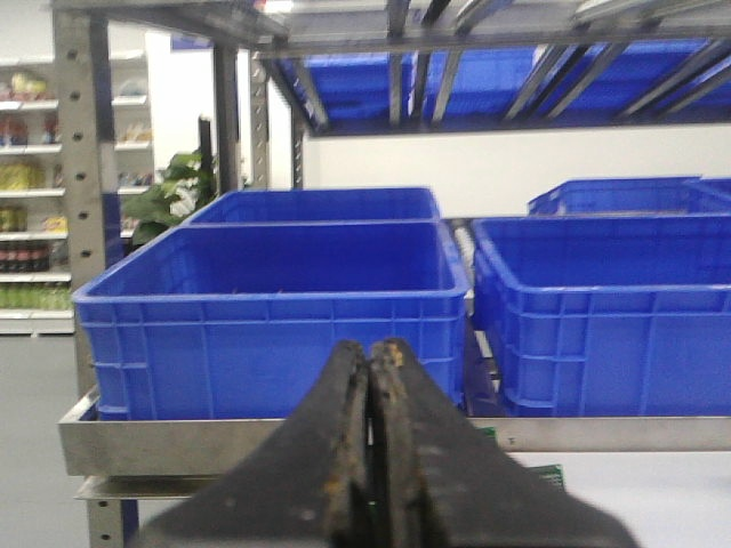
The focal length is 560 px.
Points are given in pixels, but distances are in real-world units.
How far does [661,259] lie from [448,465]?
36.17 inches

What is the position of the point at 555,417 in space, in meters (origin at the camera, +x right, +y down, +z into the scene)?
(0.205, 0.183, 0.612)

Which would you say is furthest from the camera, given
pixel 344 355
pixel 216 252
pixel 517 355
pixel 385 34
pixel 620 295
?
pixel 385 34

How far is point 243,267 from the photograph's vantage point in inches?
35.59

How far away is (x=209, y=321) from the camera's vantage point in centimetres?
59.1

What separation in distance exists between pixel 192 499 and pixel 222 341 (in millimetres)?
559

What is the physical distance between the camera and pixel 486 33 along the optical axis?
4.245 feet

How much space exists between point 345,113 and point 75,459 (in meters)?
1.832

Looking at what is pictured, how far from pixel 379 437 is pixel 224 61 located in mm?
1385

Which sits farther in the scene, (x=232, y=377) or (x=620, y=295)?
(x=232, y=377)

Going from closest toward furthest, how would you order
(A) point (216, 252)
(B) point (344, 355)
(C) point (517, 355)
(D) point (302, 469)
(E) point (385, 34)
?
(D) point (302, 469) < (B) point (344, 355) < (C) point (517, 355) < (A) point (216, 252) < (E) point (385, 34)

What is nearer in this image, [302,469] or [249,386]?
[302,469]

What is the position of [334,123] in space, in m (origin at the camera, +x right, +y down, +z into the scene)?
(-0.141, -0.545, 2.444)

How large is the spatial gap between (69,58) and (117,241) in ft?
0.825

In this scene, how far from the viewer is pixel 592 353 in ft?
1.947

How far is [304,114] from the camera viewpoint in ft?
6.989

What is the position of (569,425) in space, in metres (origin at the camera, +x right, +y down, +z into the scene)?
(0.219, 0.190, 0.607)

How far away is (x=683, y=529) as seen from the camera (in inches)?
18.58

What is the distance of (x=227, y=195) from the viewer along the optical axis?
3.846ft

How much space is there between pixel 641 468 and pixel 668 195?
1419mm

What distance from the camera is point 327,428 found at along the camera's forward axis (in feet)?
0.271

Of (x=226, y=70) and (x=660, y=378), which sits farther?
(x=226, y=70)

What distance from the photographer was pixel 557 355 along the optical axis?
0.594m
